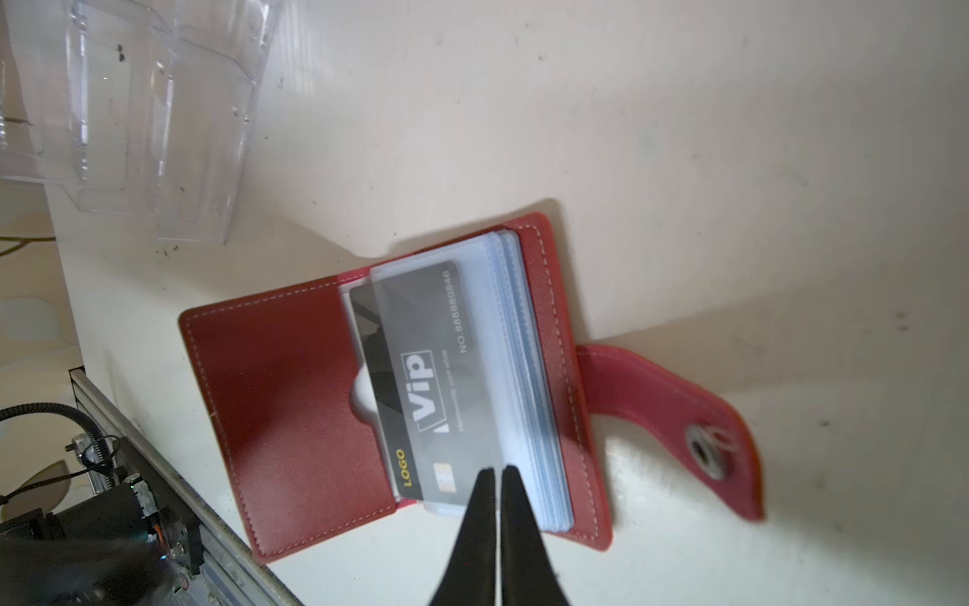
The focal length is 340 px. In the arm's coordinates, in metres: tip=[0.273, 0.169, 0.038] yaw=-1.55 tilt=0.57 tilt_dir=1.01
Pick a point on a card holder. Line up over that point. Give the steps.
Card holder: pixel (273, 410)
Spot straight below the gripper: (522, 451)
Error right in the picture ≈ -0.108 m
Error up in the picture ≈ -0.004 m
Picture right, in the arm's axes = (cos(yaw), sin(yaw)) = (cos(-1.55), sin(-1.55)) = (0.021, -1.000)
Picture up, in the arm's axes = (-sin(yaw), cos(yaw)) = (1.000, 0.021)
Move = error right × picture right + error up × picture up = -0.108 × (0.021, -1.000) + (-0.004) × (1.000, 0.021) = (-0.006, 0.108) m
New position = tip + move = (0.273, 0.169) + (-0.006, 0.108) = (0.267, 0.277) m
Distance to move = √((-0.006)² + 0.108²) = 0.108 m
Lined up to begin with (within 0.02 m)? 0.108 ≥ 0.02, so no
